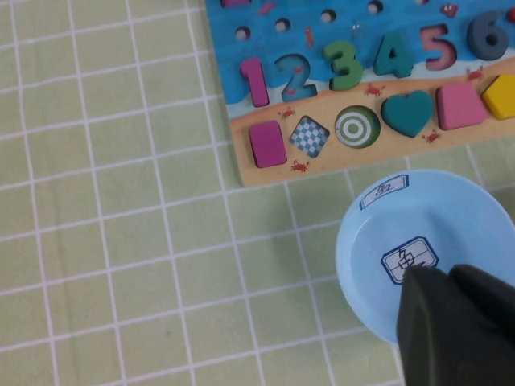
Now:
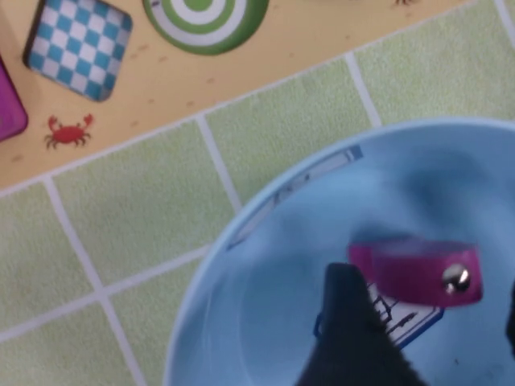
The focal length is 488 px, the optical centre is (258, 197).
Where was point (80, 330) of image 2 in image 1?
[286, 242]
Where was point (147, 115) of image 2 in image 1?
[327, 166]
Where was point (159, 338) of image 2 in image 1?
[316, 252]
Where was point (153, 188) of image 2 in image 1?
[324, 193]
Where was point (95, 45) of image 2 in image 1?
[313, 139]
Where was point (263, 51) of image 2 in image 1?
[374, 151]
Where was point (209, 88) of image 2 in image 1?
[352, 160]
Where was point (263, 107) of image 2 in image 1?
[371, 171]
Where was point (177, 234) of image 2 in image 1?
[330, 212]
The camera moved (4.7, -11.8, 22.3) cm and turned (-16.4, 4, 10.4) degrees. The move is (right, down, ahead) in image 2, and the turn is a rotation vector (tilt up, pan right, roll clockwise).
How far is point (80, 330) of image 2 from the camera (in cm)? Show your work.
Same point in image 1: (286, 242)
Lens distortion: small
Without the rotation = (286, 242) rotated by (16.4, -4, -10.4) degrees = (247, 99)
Shift in y = 99 - 330 = -231 px
Pixels from centre = 99 - 197 = -98 px
Depth = (focal length * move down - pixels from centre * move ahead) / shift = (488 * (-11.8) - (-98) * 22.3) / (-231) = (-5758.4 - (-2185.4)) / (-231) = -3573 / (-231) = 15.5 cm
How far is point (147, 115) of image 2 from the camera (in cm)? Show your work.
Same point in image 1: (327, 166)
Lens distortion: small
Without the rotation = (327, 166) rotated by (16.4, -4, -10.4) degrees = (276, 11)
Shift in x = 276 - 147 = 129 px
Pixels from centre = 276 - 258 = 18 px
Depth = (focal length * move right - pixels from centre * move ahead) / shift = (488 * 4.7 - 18 * 22.3) / 129 = (2293.6 - 401.4) / 129 = 1892.2 / 129 = 14.7 cm
